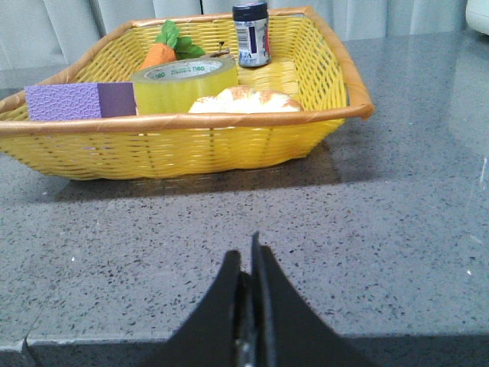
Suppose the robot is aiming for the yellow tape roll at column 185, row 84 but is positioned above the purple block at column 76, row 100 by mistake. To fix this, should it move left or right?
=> Right.
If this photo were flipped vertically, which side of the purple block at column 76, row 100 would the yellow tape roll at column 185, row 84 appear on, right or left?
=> Right.
